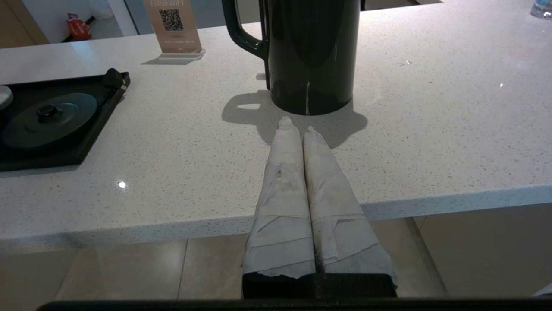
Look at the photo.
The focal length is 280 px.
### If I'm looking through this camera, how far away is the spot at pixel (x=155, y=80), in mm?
Around 545 mm.

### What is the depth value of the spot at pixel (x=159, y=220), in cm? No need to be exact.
About 32 cm.

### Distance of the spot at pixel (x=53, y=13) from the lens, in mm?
It's about 2886 mm away.

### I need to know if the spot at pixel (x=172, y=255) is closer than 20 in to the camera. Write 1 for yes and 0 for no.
0

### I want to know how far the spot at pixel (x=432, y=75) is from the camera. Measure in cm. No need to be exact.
48 cm from the camera.

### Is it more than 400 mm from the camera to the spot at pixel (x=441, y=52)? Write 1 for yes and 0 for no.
1

